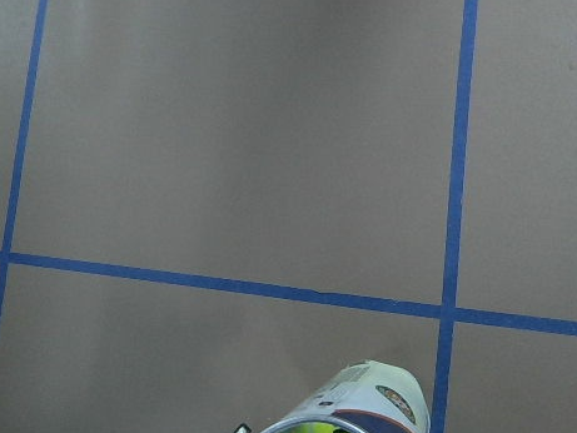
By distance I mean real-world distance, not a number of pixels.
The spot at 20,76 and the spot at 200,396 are 35.0cm apart.
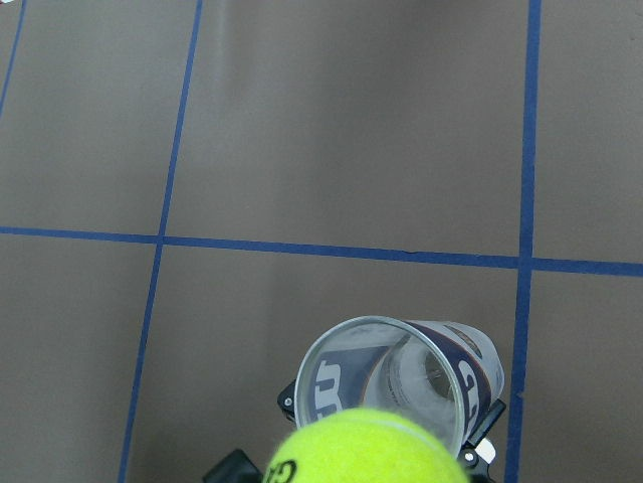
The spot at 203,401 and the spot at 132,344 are 12.4cm apart.
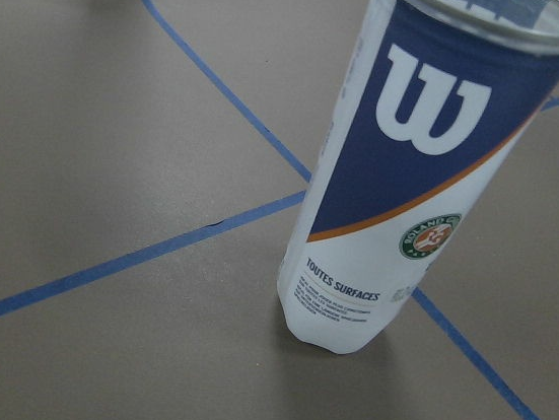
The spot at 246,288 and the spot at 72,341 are 10.5cm apart.
